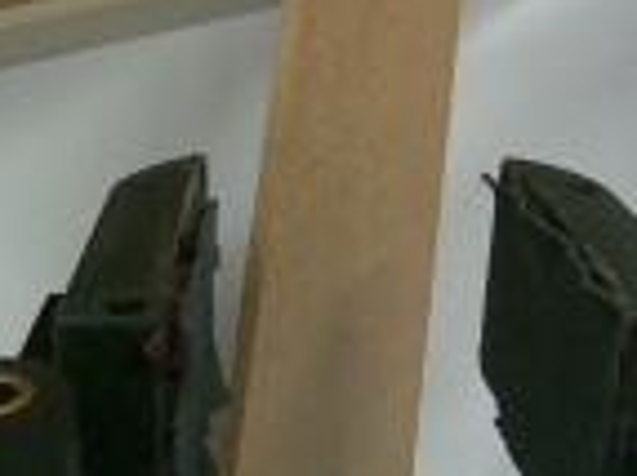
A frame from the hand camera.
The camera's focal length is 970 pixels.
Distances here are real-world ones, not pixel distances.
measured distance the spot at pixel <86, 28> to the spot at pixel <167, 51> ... 2.0 cm
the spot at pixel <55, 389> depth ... 7.1 cm
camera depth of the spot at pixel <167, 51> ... 23.6 cm
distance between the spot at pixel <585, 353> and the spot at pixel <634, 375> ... 0.6 cm
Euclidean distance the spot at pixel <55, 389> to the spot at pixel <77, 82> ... 17.2 cm
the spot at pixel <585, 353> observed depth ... 8.1 cm
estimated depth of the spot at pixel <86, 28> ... 22.9 cm
